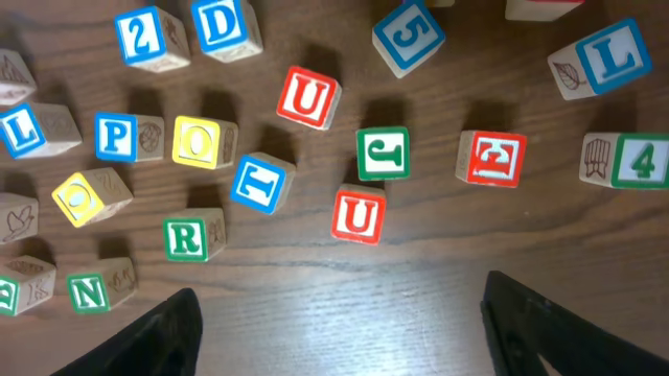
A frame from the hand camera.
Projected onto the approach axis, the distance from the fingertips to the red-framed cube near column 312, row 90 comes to 5.3 inches.
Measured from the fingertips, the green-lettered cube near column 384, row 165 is 4.8 inches away.
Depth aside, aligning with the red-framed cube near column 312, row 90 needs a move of 0.5 inches left and 1.6 inches up.
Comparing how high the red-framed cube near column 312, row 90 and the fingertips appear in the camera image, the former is higher.
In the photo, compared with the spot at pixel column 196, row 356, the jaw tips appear higher.
